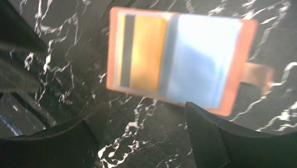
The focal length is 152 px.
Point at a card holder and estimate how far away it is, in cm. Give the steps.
Location: (231, 63)
Edges: (107, 55), (244, 68)
Apparent size = sqrt((244 - 107)**2 + (68 - 55)**2) = 138 px
Actual size ~ 16.3 cm
Distance = focal length * actual size / apparent size = 152 * 16.3 / 138 = 18.0 cm
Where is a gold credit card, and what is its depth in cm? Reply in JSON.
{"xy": [142, 52], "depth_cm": 18.0}
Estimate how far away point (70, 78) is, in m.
0.236
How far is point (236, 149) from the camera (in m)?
0.062
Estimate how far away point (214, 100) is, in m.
0.178
